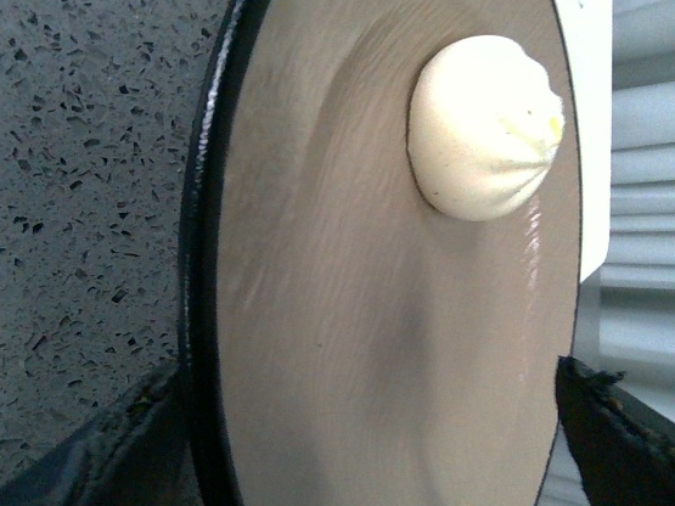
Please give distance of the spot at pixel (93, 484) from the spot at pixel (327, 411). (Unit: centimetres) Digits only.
6.4
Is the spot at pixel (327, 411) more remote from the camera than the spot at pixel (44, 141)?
yes
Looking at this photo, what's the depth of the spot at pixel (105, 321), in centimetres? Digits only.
10.4
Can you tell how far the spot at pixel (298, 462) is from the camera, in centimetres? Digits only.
9.6
